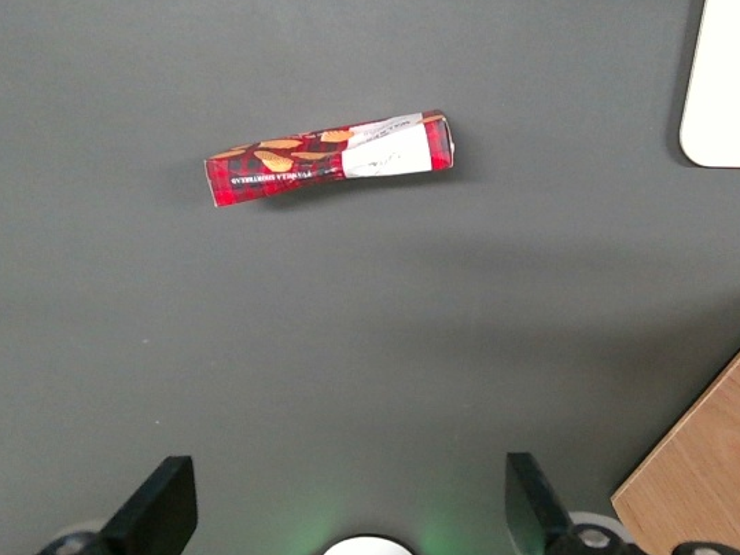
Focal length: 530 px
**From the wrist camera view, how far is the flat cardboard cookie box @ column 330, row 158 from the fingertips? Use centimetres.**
Approx. 33.0 cm.

